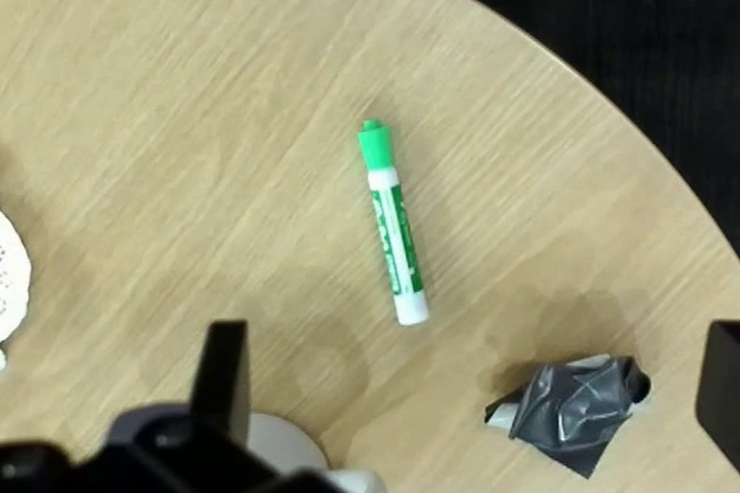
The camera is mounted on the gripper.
Does the crumpled dark wrapper fit in 3 centimeters of space side to side? Yes or no?

No

dist the marker seen at (394, 227) to the crumpled dark wrapper seen at (570, 405)? Use a full sentence.

distance from the marker to the crumpled dark wrapper is roughly 15 centimeters

